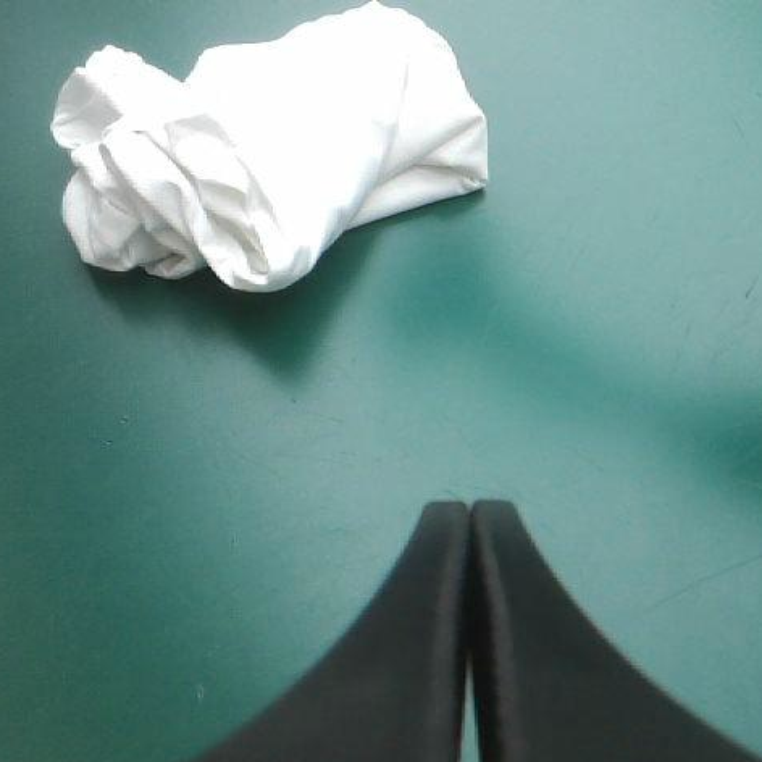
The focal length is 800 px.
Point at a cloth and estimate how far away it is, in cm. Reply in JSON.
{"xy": [322, 129], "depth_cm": 43.1}
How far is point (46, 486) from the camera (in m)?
0.41
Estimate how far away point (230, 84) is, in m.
0.43
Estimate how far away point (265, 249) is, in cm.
40.1
